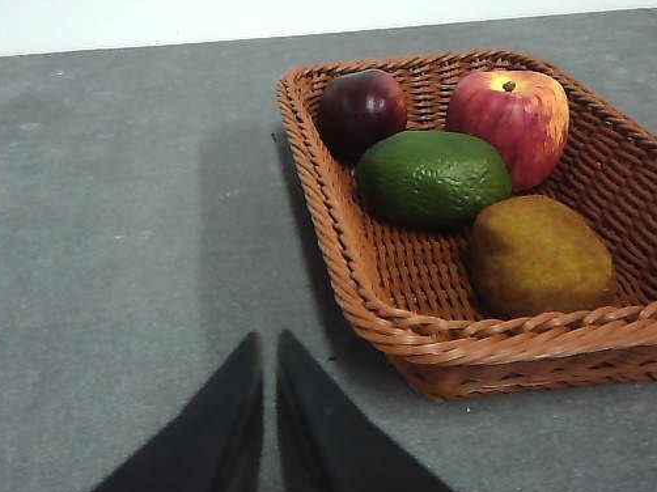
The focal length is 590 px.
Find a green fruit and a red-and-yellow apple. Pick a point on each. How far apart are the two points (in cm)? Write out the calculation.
Green fruit: at (419, 178), depth ≈ 31.8 cm
Red-and-yellow apple: at (512, 107), depth ≈ 34.0 cm
Gap across the image ≈ 7.1 cm
Depth gap = 34.0 − 31.8 = 2.2 cm
Straight-line distance = √(gap across the image² + depth gap²) = √(7.1² + 2.2²) = 7.4 cm
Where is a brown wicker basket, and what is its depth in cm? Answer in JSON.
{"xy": [401, 283], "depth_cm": 30.6}
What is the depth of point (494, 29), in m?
0.705
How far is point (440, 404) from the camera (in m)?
0.254
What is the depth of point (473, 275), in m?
0.288
